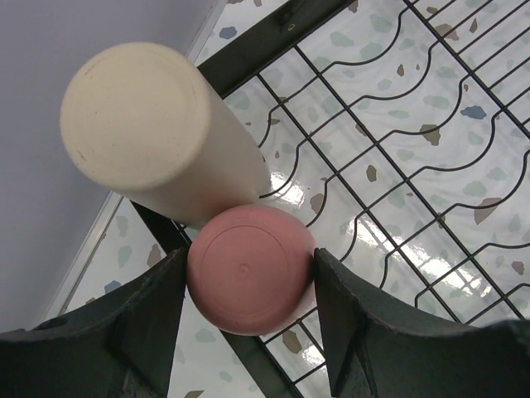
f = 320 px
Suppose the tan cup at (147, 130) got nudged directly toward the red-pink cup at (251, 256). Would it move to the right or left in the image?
Right
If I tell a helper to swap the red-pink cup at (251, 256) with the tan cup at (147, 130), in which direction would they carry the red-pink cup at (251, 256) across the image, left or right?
Left
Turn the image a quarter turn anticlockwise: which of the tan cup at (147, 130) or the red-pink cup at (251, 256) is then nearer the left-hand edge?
The tan cup
